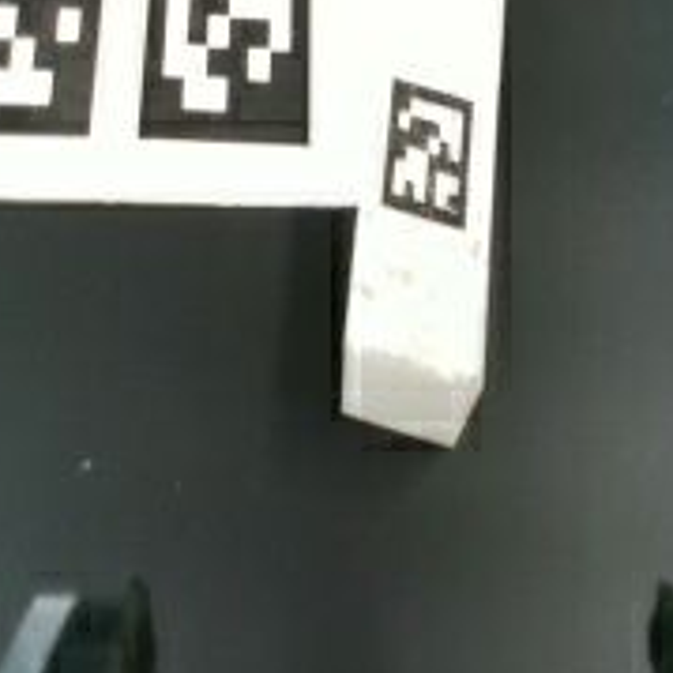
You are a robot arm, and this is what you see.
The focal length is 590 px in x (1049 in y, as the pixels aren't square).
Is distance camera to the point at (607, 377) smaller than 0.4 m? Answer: yes
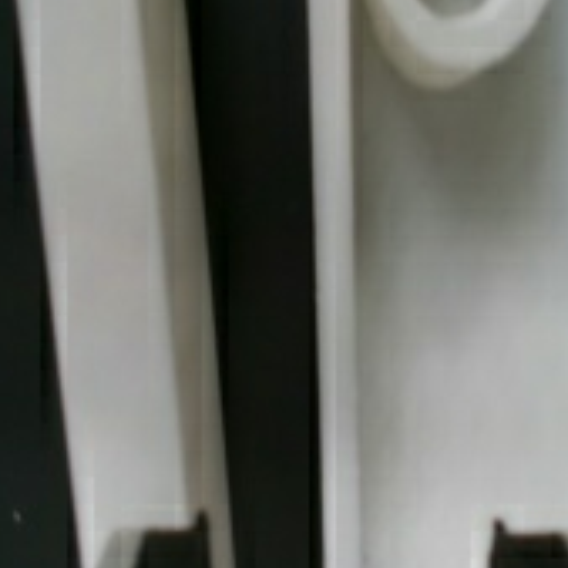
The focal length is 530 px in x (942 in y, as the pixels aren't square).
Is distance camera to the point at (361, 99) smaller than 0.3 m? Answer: yes
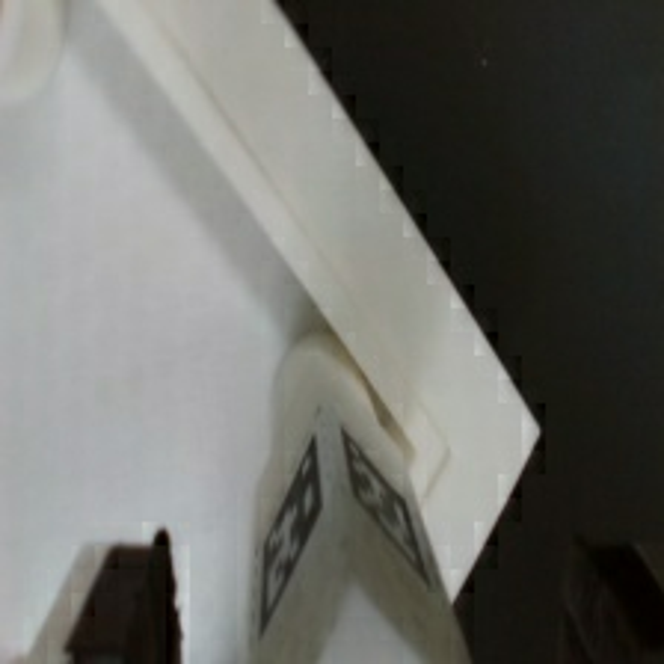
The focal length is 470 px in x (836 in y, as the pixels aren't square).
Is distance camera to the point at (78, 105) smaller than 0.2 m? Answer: yes
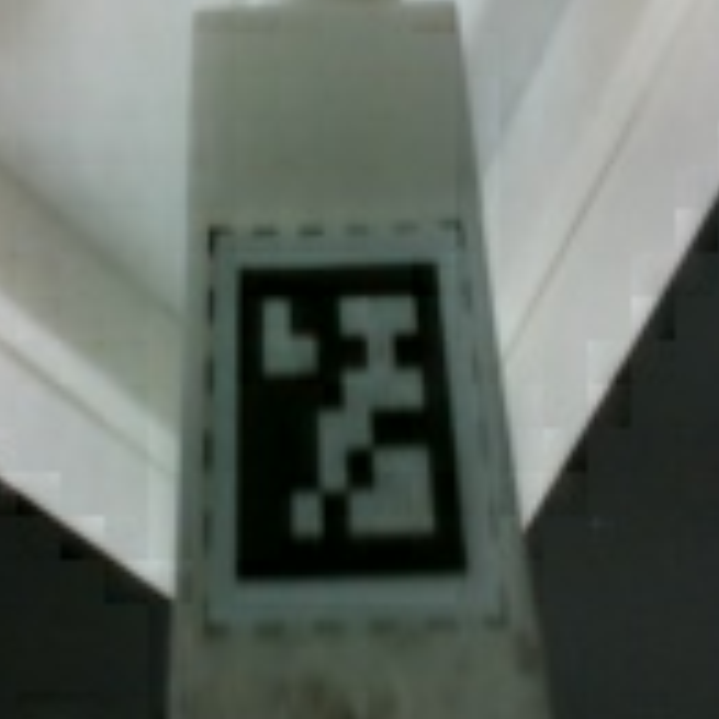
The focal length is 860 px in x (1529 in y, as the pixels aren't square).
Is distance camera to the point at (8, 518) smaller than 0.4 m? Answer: yes
